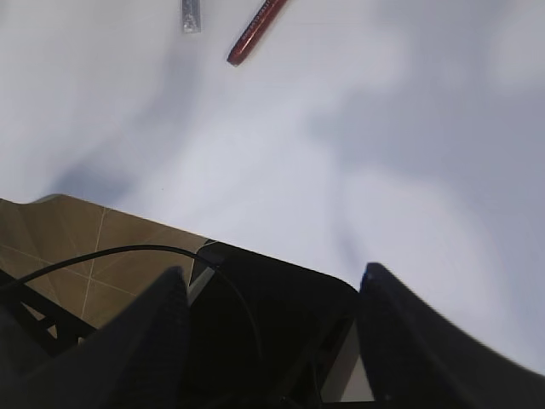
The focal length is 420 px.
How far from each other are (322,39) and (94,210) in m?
1.196

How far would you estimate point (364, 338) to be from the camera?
0.368ft

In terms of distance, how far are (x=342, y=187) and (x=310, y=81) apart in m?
0.097

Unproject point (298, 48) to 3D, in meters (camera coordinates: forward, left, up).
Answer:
(0.369, -0.021, 0.123)

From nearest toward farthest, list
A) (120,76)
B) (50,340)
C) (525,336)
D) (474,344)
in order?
(474,344), (525,336), (120,76), (50,340)

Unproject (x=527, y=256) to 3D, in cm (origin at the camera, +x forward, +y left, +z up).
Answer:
(31.2, -18.7, -5.1)

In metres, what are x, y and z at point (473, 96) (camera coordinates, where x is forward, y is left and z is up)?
(0.324, -0.154, 0.070)

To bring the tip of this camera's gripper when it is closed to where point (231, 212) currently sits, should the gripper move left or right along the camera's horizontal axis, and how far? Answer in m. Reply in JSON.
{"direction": "left", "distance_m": 0.039}

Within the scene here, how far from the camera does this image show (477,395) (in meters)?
0.061

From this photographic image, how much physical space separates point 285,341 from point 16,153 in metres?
0.445

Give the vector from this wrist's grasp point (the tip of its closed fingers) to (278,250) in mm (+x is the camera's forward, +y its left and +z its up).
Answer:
(251, -5, -31)

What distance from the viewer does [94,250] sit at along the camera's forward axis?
4.485 feet

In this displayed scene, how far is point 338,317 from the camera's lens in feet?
2.449

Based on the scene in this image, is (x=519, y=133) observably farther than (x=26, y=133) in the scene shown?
No

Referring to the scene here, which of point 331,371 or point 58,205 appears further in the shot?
point 58,205

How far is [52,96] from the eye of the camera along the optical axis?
45.6 centimetres

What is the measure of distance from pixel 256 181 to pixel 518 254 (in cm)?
21.5

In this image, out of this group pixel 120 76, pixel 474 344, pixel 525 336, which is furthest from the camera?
pixel 120 76

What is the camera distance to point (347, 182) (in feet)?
1.159

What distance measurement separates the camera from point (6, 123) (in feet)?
1.565

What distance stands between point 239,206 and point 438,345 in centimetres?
31.4

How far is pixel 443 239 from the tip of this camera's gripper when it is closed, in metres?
0.248

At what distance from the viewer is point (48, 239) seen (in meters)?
1.427

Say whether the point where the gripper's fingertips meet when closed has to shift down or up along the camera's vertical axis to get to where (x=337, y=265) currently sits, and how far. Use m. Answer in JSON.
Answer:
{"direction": "down", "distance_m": 0.041}

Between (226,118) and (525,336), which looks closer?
(525,336)

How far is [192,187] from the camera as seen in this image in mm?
400

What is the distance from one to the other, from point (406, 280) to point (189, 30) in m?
0.298
